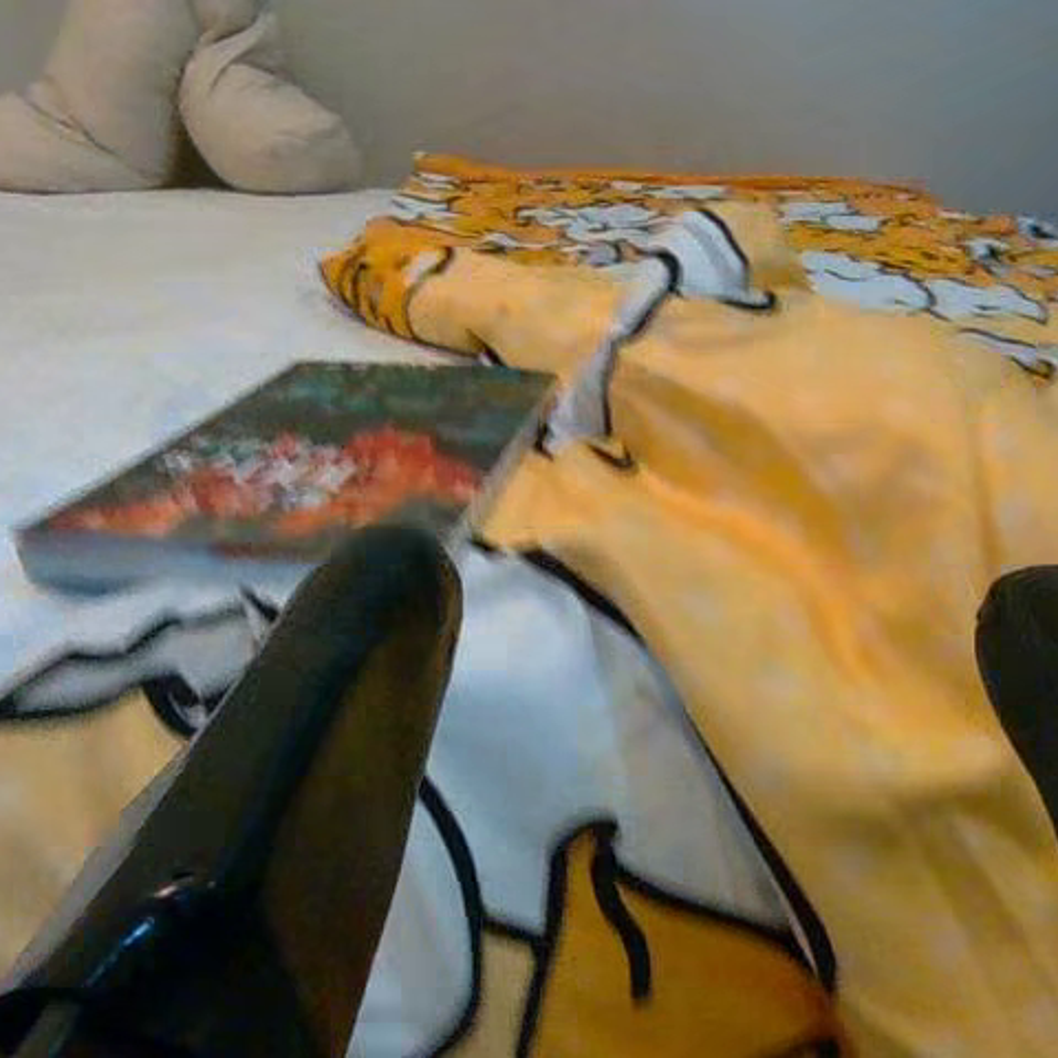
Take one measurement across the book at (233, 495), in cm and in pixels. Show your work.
Real size ≈ 22.8 cm
Opposite edges: (28, 574), (542, 377)
Size in pixels = √((542 - 28)² + (574 - 377)²) = 550 px
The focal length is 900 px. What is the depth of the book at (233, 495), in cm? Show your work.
Depth = focal length × real size / size in pixels = 900 × 22.8 / 550 = 37.3 cm
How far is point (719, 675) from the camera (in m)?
0.238
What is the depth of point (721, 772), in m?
0.230
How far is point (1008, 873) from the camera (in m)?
0.214
